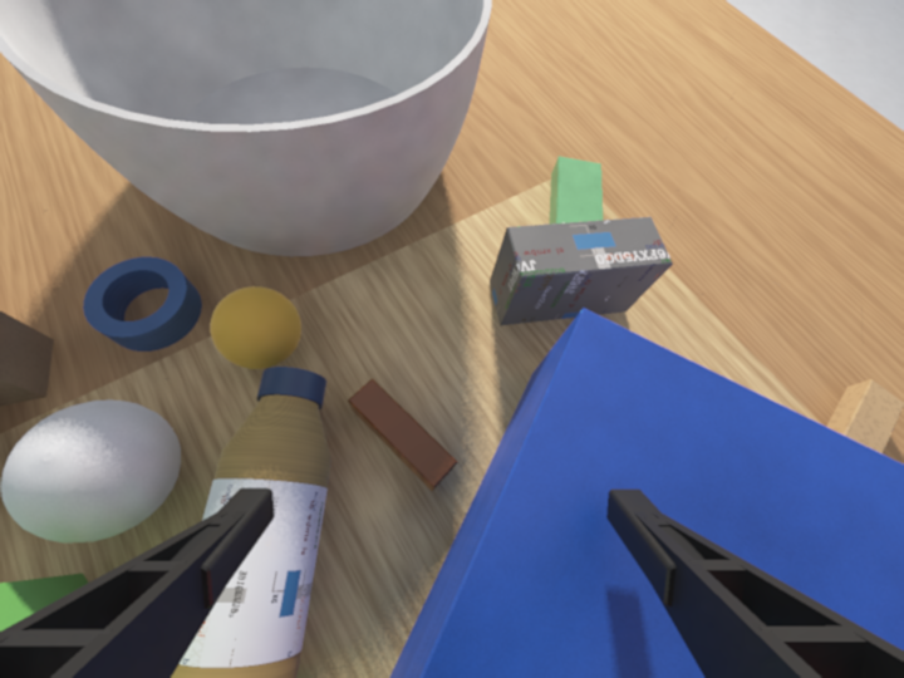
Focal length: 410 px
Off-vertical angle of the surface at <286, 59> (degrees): 22
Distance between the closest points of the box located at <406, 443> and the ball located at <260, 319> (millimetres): 40
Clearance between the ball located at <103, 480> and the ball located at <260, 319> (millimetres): 37
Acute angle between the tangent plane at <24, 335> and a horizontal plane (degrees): 90
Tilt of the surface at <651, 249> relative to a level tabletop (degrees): 0
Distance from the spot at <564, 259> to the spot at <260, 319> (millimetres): 153
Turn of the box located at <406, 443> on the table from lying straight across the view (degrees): 43
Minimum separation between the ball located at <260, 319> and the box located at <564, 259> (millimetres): 113
